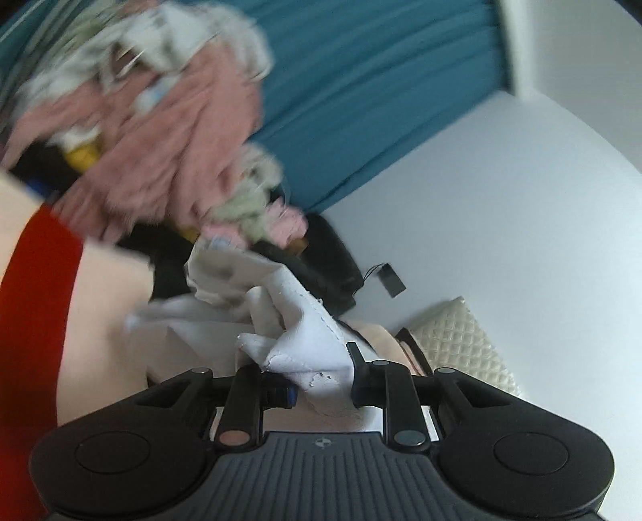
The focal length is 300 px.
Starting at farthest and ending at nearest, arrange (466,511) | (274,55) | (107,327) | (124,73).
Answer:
(274,55) > (124,73) > (107,327) > (466,511)

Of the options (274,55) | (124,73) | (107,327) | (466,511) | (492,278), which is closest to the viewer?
(466,511)

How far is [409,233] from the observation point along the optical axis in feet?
5.602

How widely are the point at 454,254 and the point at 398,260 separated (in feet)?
1.094

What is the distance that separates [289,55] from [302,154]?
570 millimetres

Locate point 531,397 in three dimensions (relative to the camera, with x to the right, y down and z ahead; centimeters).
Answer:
(103.8, 59.5, 113.9)

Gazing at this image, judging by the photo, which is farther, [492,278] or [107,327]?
[492,278]

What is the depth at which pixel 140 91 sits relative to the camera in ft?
1.821

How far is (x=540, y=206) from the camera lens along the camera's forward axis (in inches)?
54.06

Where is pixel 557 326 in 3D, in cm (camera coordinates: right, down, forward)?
(121.7, 25.1, 119.3)

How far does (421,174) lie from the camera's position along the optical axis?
69.50 inches

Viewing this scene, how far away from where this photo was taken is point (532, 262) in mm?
1338

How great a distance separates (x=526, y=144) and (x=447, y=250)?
0.963 m

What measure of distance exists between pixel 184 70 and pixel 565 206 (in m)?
1.913

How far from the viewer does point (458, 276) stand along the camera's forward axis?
151.4cm

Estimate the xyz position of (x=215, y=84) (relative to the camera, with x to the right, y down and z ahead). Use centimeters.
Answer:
(-26.4, -47.1, 58.2)

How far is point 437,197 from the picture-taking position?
1.685m

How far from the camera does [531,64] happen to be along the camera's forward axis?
131.1cm

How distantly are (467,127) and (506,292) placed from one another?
46.86 inches

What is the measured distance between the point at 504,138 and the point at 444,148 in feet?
1.455

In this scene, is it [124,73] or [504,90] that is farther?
[504,90]

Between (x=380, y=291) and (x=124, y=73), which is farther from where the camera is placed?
(x=380, y=291)

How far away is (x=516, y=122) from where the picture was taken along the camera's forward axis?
5.059 ft
